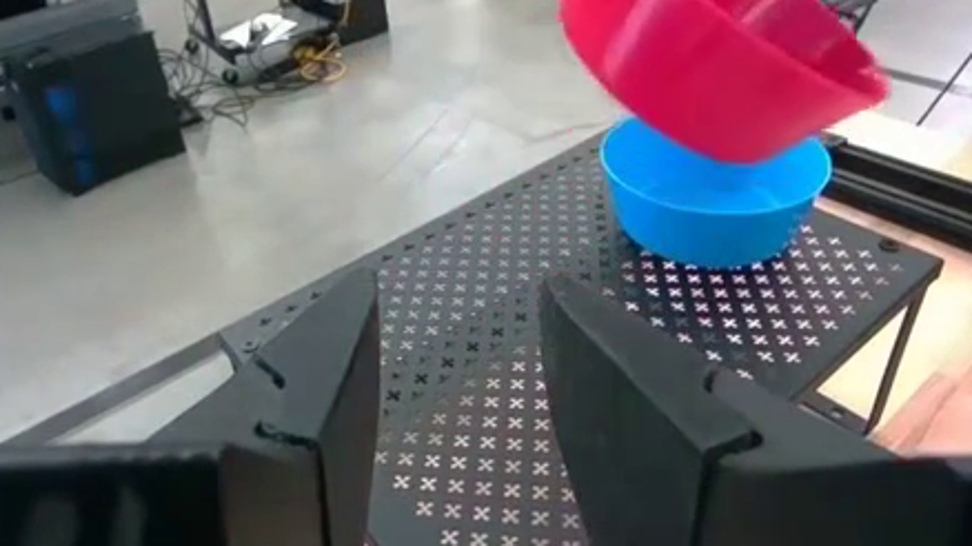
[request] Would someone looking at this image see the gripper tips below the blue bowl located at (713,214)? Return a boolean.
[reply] True
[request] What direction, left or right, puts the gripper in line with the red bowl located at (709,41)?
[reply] right
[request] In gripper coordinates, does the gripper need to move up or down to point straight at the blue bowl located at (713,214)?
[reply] down
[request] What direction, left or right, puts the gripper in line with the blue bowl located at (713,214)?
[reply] right
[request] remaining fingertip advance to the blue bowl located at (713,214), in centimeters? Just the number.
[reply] 23.5
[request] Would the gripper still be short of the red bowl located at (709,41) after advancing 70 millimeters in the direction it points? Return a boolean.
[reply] True
